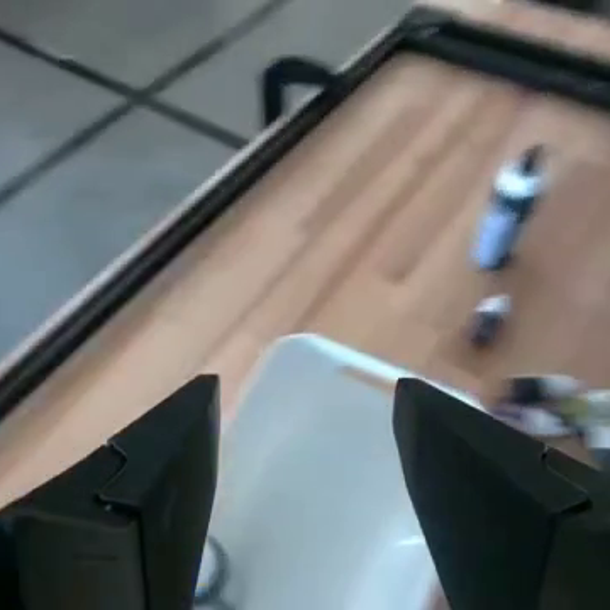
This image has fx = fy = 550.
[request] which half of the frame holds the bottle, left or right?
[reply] Right
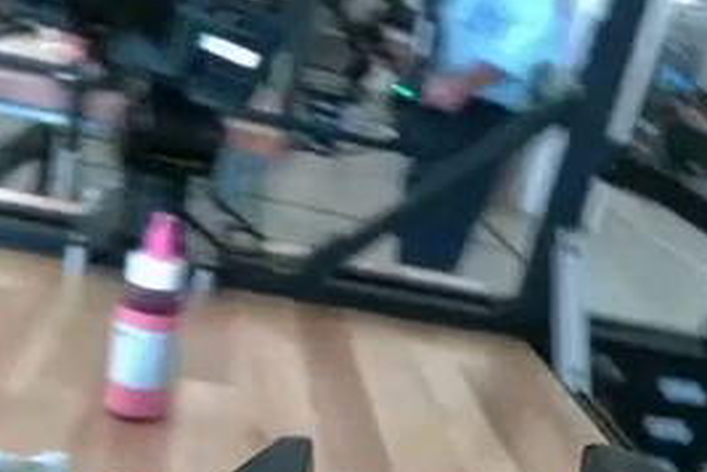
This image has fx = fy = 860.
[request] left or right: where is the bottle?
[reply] Left
